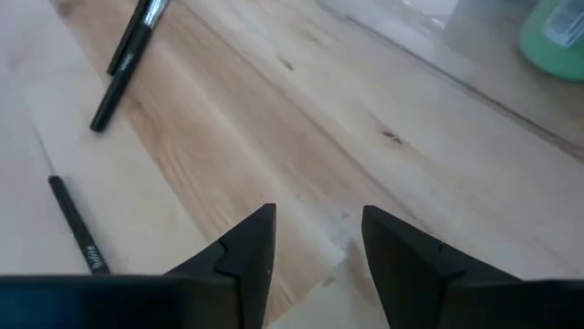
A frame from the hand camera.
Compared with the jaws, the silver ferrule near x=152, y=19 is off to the left.
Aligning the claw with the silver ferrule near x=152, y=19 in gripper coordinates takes 10.6 centimetres to the left and 7.8 centimetres up.
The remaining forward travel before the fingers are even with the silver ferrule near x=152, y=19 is 12.7 centimetres.
